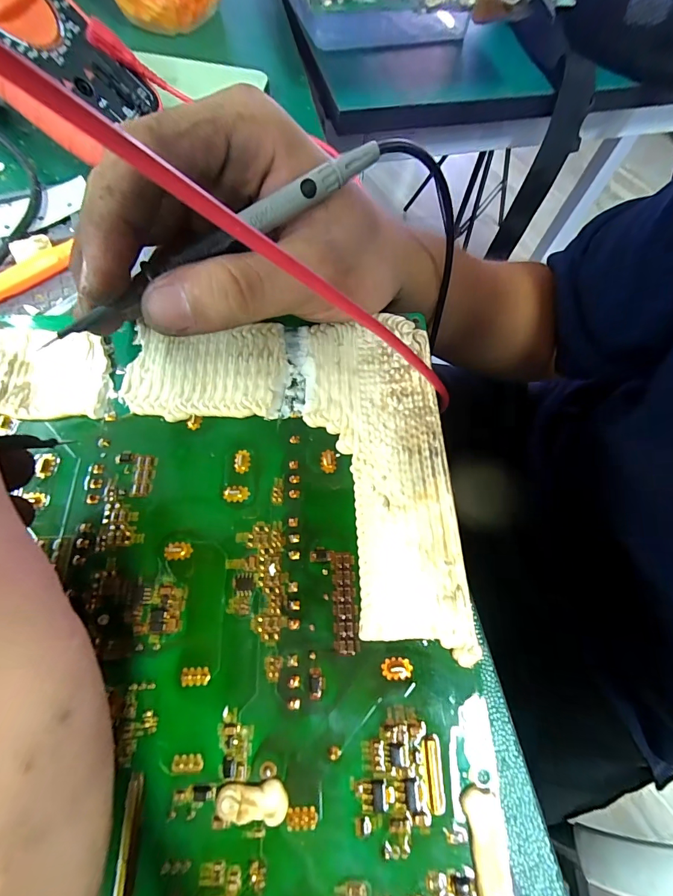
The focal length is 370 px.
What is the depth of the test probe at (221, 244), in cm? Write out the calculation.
Endpoints: (53, 341), (378, 144)
Physical size ≈ 12.3 cm
Size in pixels = √((378 - 53)² + (341 - 144)²) = 380 px
Depth = focal length · physical size / size in pixels = 370 · 12.3 / 380 = 12.0 cm
